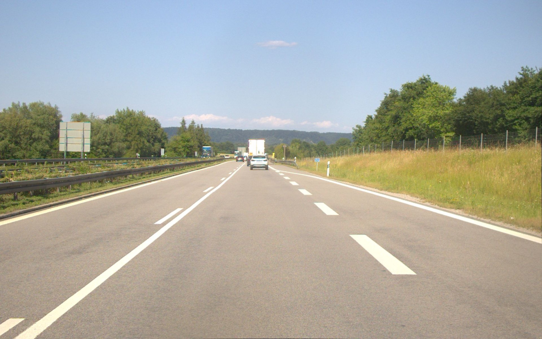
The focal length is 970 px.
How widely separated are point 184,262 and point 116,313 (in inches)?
157

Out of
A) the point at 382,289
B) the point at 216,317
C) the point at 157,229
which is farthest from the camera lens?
the point at 157,229

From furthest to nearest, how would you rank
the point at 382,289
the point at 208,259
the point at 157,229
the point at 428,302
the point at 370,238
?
the point at 157,229
the point at 370,238
the point at 208,259
the point at 382,289
the point at 428,302

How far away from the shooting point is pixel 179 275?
12095 millimetres

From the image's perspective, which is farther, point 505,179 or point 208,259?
point 505,179

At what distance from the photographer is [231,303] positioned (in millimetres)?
9838

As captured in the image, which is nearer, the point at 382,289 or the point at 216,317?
the point at 216,317

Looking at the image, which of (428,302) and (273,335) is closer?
(273,335)

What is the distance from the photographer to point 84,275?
12.2 meters

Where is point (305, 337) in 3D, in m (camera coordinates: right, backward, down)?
(0.31, -8.20, 1.44)

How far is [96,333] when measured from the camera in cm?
814

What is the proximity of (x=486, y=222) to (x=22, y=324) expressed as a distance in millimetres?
15202

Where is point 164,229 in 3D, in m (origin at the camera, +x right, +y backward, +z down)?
(-2.06, -19.12, 1.25)

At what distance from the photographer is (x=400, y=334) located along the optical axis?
8.17 m

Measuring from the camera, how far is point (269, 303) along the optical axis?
9.84 m

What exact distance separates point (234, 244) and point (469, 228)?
599 cm

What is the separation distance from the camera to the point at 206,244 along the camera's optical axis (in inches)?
630

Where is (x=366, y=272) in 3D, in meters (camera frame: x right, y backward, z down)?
(1.24, -12.39, 1.36)

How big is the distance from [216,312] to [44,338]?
1808 millimetres

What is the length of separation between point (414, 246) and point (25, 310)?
8.08m

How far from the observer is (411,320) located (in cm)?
896

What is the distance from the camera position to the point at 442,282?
11609mm

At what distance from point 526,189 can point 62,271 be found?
2423 centimetres
